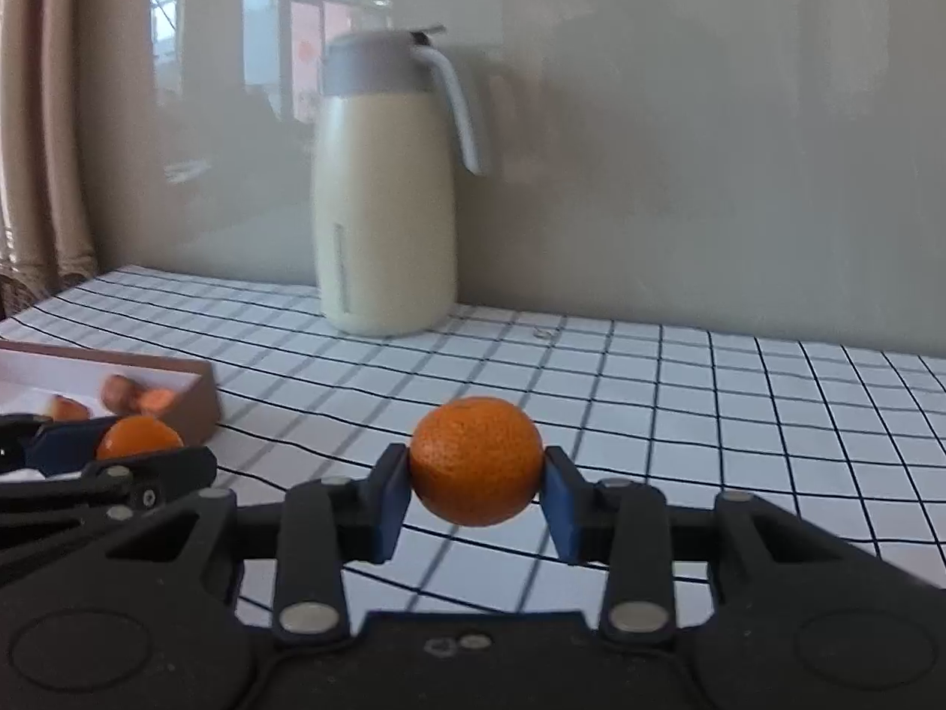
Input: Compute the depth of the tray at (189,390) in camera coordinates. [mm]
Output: 329 millimetres or so.
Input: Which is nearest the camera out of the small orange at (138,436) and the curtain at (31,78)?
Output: The small orange is nearer the lens.
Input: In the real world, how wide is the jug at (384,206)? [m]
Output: About 0.131 metres.
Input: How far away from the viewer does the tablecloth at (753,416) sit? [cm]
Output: The depth is 37.3 centimetres.
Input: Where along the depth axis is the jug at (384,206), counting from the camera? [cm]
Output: The camera is 46.4 centimetres from the jug at (384,206).
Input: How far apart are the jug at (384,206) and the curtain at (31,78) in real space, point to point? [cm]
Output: It comes to 69.4 centimetres.
